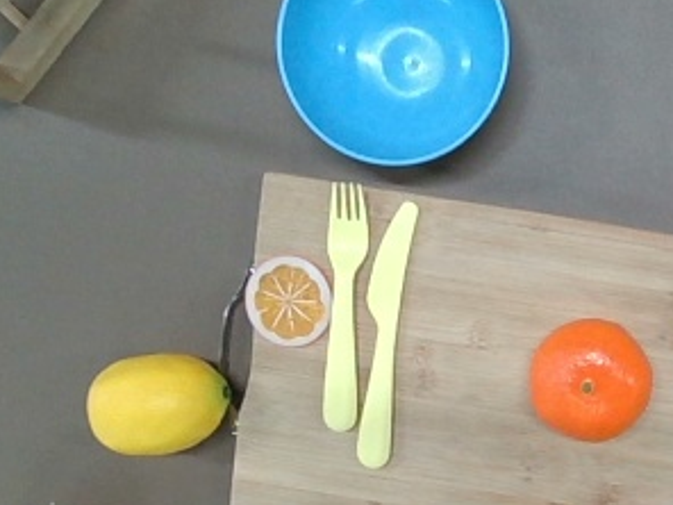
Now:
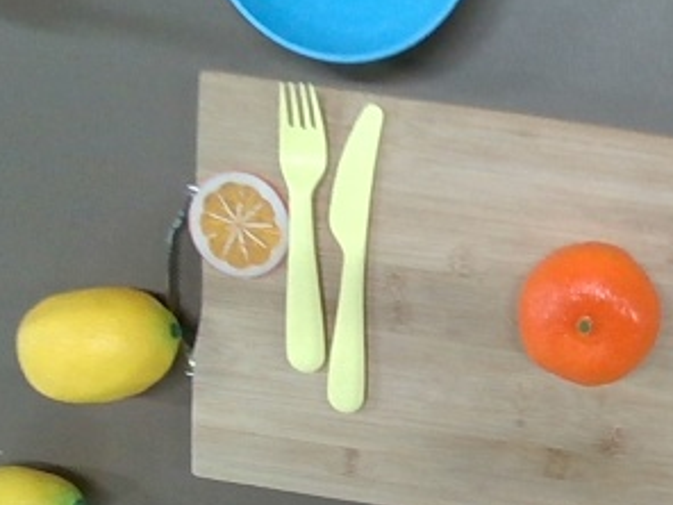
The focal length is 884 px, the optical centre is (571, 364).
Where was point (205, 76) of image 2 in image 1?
[268, 176]
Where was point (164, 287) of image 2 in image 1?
[218, 356]
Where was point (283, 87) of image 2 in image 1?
[334, 186]
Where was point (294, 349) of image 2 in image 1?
[329, 410]
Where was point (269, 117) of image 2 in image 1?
[321, 210]
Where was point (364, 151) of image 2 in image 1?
[400, 240]
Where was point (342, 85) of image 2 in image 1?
[384, 186]
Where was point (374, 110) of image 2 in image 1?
[410, 206]
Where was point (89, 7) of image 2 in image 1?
[174, 119]
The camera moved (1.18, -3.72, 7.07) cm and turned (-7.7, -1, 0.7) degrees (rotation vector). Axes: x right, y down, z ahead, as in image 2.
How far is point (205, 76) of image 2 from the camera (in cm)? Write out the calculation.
Match in image 1: (268, 176)
Lens distortion: small
With the camera's turn undone = (268, 176) rotated by (7.7, 1, -0.7) degrees = (271, 53)
Parallax in x = 271 - 205 = 66 px
Pixels from centre = 271 - 571 = -300 px
Depth = (focal length * move right - pixels from centre * move ahead) / parallax = (884 * 1.18 - (-300) * 7.07) / 66 = (1043.12 - (-2121)) / 66 = 3164.12 / 66 = 47.9 cm
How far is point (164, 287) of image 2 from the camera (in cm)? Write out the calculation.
Match in image 1: (218, 356)
Lens distortion: small
With the camera's turn undone = (218, 356) rotated by (7.7, 1, -0.7) degrees = (232, 241)
Parallax in x = 232 - 164 = 68 px
Pixels from centre = 232 - 571 = -339 px
Depth = (focal length * move right - pixels from centre * move ahead) / parallax = (884 * 1.18 - (-339) * 7.07) / 68 = (1043.12 - (-2396.73)) / 68 = 3439.85 / 68 = 50.6 cm
